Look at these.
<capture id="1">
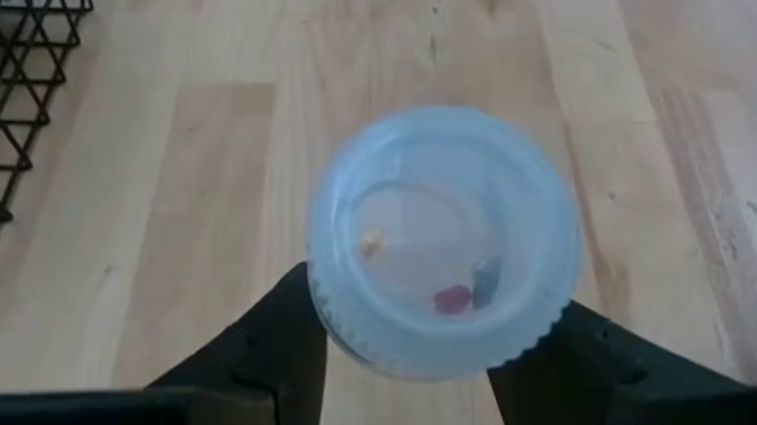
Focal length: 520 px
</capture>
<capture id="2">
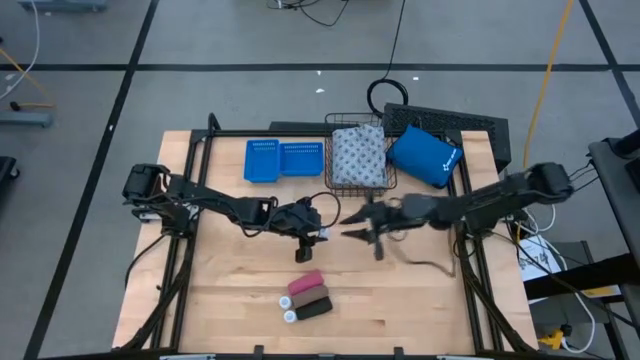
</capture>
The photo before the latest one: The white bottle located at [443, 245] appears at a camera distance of 7.2 centimeters.
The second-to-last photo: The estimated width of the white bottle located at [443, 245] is 3.7 centimeters.
